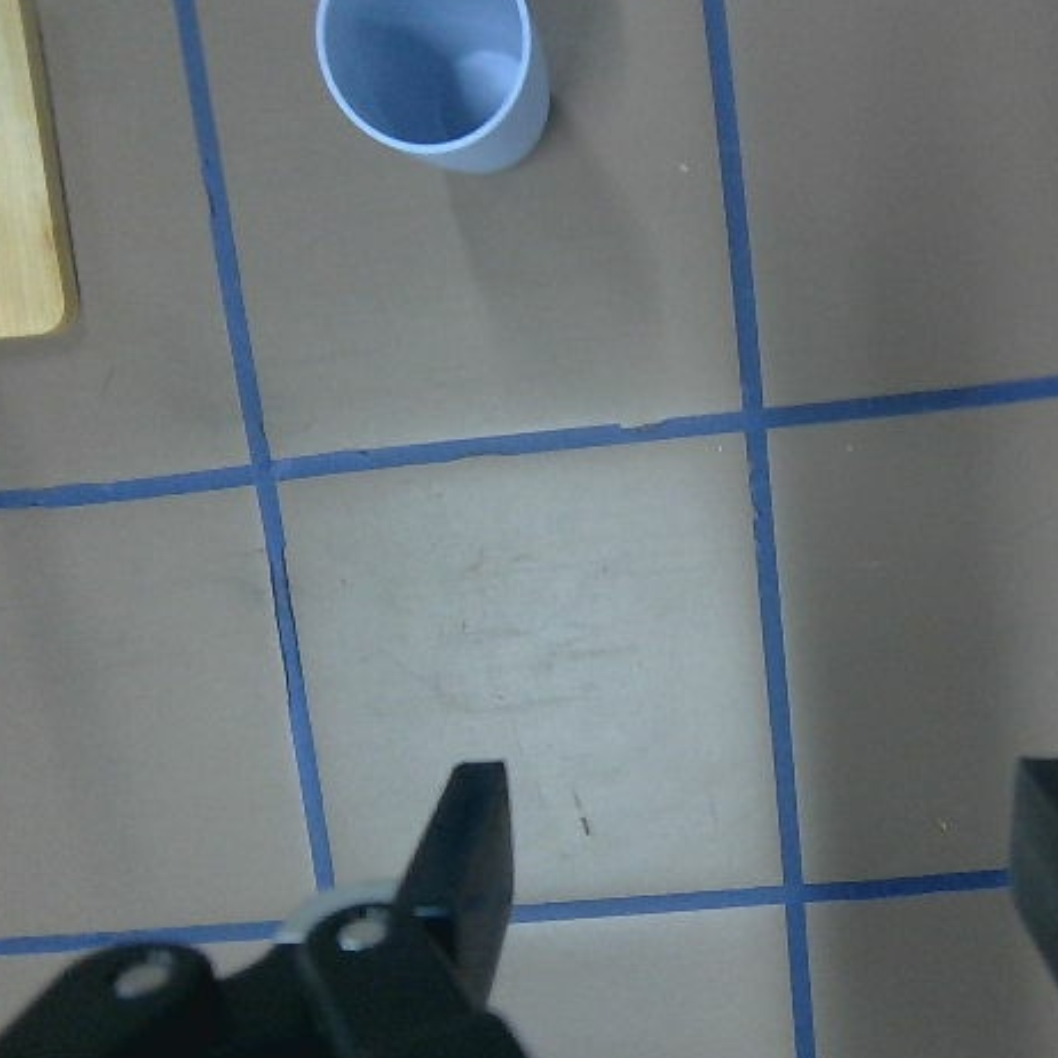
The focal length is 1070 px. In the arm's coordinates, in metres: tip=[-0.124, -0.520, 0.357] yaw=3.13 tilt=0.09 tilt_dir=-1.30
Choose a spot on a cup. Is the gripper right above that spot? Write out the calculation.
Cup: at (440, 74)
Going straight down, the gripper lands at: (745, 528)
Offset right in the image: about -0.133 m
Offset up in the image: about 0.206 m
Image right, in the arm's axes = (cos(yaw), sin(yaw)) = (cos(3.13), sin(3.13)) = (-1.000, 0.012)
Image up, in the arm's axes = (-sin(yaw), cos(yaw)) = (-0.012, -1.000)
Move = offset right * image right + offset up * image up = -0.133 * (-1.000, 0.012) + 0.206 * (-0.012, -1.000) = (0.131, -0.208) m
New position = tip + move = (-0.124, -0.520) + (0.131, -0.208) = (0.007, -0.728) m
Length of the move = sqrt(0.131^2 + (-0.208)^2) = 0.246 m
Lined up (within 0.02 m)? 0.246 >= 0.02, so no
